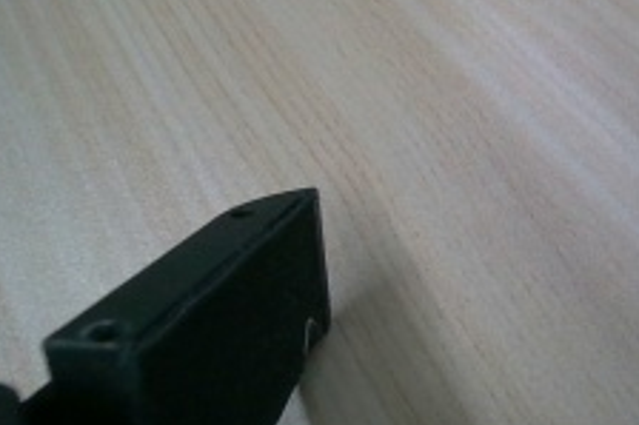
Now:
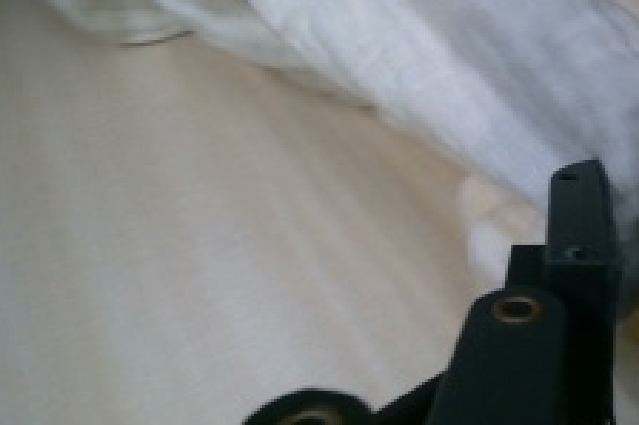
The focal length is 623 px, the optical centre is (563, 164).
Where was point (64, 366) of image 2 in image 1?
[59, 138]
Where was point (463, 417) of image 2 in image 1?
on the gripper
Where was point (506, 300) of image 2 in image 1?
on the gripper
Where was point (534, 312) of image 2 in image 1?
on the gripper
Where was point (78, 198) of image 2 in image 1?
out of view
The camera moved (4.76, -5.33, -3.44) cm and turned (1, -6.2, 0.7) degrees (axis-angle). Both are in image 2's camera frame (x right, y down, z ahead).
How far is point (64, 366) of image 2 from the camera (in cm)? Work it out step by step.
In image 1: (59, 138)
Lens distortion: too large to triangulate
Estimated depth ~ 15.7 cm
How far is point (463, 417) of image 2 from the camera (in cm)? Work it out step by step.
In image 1: it moves with the camera, so can't triangulate
Estimated depth ~ 5.2 cm
